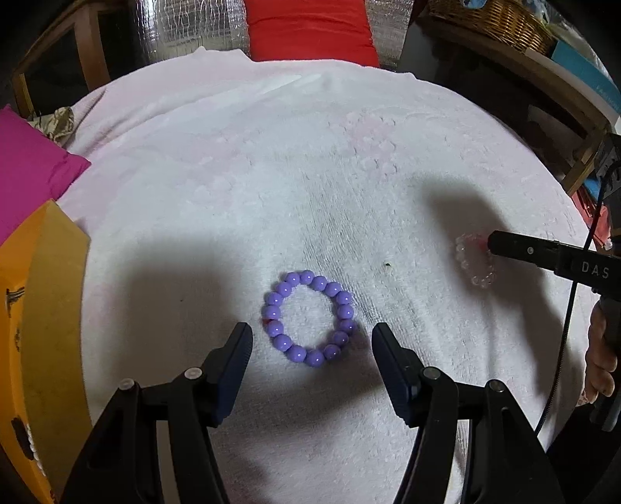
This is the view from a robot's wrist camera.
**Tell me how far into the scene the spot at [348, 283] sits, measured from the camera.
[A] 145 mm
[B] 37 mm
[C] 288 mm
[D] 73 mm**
[A]

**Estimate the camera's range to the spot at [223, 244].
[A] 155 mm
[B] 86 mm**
[A]

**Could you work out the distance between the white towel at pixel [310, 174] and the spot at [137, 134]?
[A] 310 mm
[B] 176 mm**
[A]

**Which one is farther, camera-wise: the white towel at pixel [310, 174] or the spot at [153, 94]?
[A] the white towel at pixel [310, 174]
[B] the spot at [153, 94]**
[B]

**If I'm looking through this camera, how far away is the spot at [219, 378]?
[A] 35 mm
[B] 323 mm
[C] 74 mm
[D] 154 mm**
[C]

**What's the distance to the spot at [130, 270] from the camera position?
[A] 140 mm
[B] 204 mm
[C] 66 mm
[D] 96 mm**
[A]

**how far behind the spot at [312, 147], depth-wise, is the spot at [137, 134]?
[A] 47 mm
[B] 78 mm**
[A]

